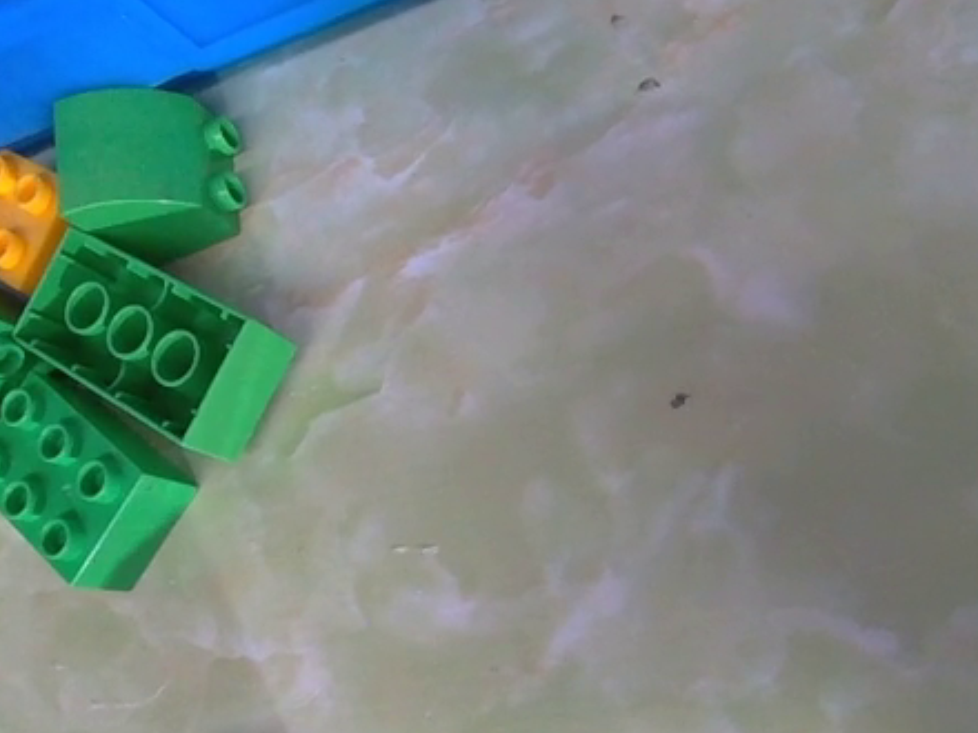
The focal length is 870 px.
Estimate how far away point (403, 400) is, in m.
0.195
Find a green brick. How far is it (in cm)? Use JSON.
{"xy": [61, 467], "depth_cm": 20.2}
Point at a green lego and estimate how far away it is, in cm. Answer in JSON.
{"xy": [134, 334], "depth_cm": 20.6}
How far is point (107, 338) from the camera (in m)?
0.202
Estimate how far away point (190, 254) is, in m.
0.224
